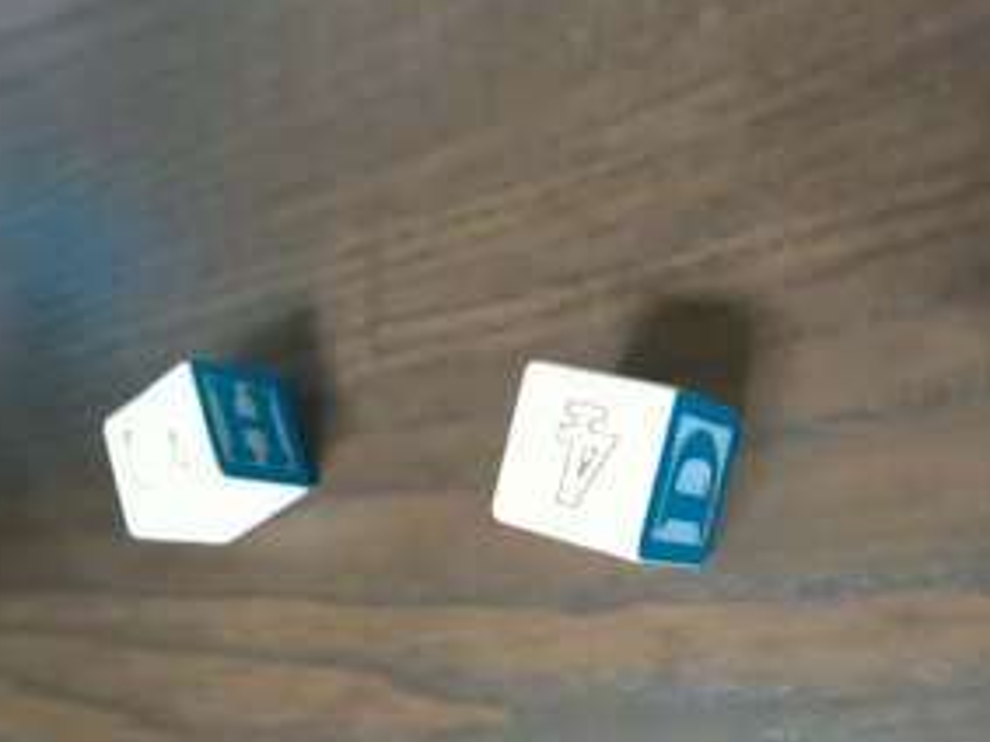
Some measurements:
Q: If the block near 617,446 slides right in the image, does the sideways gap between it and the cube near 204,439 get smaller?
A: No.
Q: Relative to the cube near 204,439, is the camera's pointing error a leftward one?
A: No.
